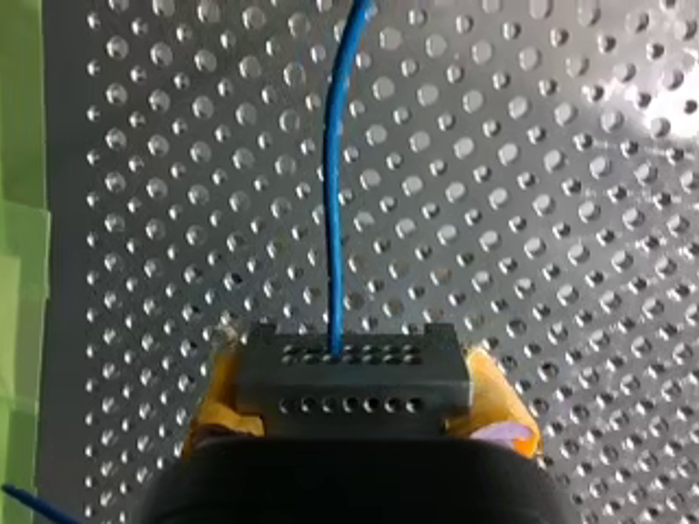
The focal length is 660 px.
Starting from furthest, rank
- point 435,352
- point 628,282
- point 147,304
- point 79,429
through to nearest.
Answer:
point 79,429
point 147,304
point 628,282
point 435,352

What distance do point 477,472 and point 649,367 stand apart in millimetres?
277

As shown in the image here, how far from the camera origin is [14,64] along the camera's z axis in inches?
11.82

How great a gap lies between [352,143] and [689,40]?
0.146 meters

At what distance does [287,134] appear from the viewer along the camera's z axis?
301 millimetres

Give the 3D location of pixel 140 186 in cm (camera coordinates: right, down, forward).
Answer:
(-9.9, -3.6, 31.3)

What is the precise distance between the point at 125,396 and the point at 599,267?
248mm

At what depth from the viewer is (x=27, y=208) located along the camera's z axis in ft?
1.049

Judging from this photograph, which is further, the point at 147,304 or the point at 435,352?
the point at 147,304

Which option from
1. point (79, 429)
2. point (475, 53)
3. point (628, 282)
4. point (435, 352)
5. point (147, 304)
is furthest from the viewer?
point (79, 429)

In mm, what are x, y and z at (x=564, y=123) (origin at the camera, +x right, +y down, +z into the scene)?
(94, -61, 292)

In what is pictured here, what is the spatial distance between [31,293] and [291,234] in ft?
0.453

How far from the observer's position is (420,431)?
117 millimetres

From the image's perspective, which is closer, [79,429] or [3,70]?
[3,70]

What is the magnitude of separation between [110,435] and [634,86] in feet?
1.024

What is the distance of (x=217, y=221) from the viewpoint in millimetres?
317

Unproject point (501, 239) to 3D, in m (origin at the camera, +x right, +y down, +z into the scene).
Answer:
(0.071, -0.011, 0.309)

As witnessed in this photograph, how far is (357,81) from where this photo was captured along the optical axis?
29.2 cm

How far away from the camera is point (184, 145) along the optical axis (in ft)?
1.002

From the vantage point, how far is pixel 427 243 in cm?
31.1

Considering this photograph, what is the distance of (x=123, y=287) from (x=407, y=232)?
14.4 centimetres

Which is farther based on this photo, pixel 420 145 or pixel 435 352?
pixel 420 145

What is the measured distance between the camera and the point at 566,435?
1.099 ft
